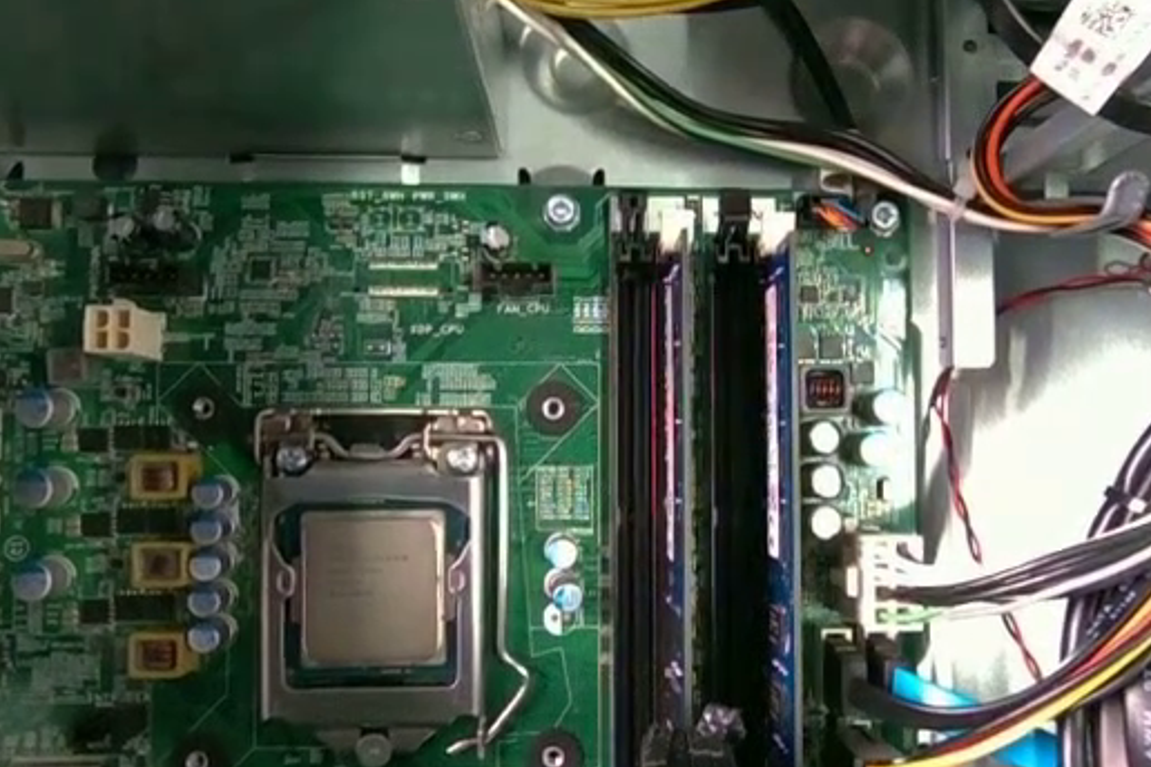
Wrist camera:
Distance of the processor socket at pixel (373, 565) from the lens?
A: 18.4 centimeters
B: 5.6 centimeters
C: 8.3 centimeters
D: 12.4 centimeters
A
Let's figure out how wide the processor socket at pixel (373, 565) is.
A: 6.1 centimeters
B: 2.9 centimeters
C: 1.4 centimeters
B
